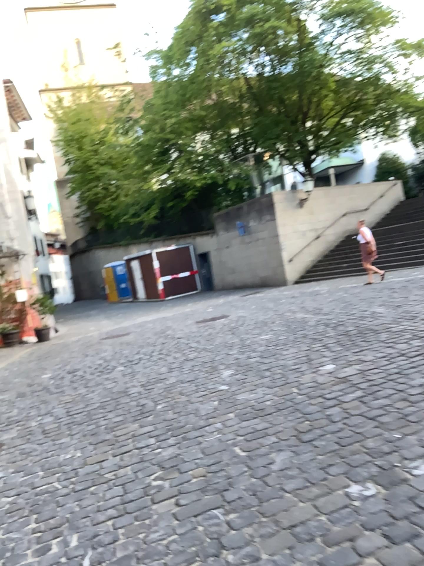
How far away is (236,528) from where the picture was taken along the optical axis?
7.18ft

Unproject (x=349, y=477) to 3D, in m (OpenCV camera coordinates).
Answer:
(0.70, 1.02, 2.40)

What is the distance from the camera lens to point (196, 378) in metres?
4.94

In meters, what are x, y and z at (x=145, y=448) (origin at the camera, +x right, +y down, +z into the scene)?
(-0.46, 1.20, 3.32)

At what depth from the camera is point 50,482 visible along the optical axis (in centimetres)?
311

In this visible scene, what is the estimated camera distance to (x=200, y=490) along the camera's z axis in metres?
2.58

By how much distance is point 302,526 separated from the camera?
2102 millimetres

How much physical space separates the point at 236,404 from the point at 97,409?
1.47 metres

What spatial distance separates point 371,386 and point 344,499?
154 centimetres

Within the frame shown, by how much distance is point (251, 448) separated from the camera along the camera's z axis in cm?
297

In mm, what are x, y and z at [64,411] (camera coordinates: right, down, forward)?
(-1464, 1338, 4715)

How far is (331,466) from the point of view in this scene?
2.55m

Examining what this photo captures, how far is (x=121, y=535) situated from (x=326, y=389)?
203cm

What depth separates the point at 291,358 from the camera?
498 centimetres

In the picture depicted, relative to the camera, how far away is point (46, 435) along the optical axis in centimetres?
411
